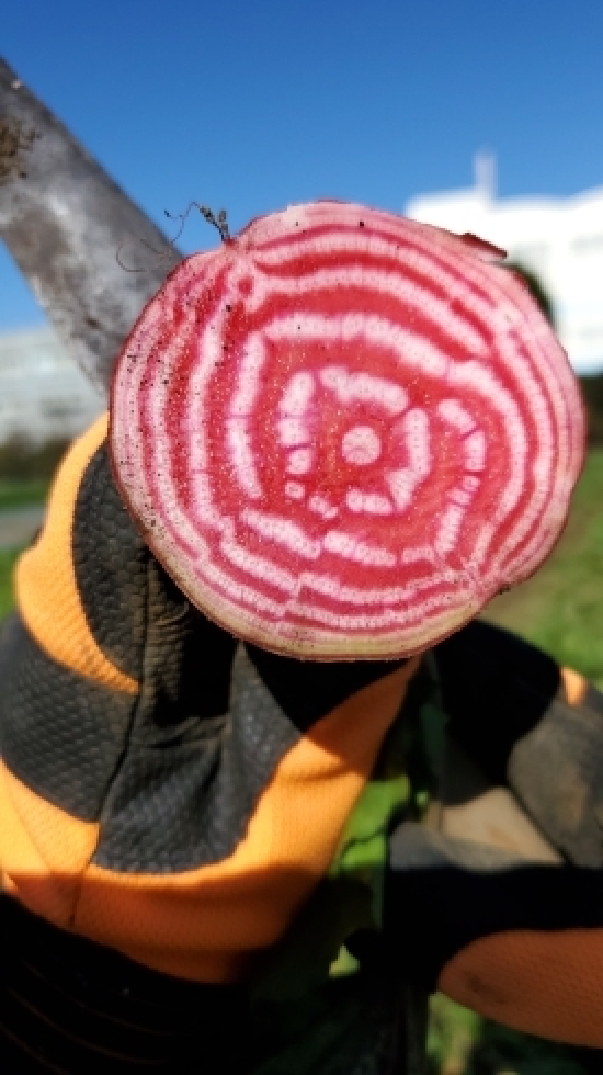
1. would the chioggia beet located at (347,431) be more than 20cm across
Nope
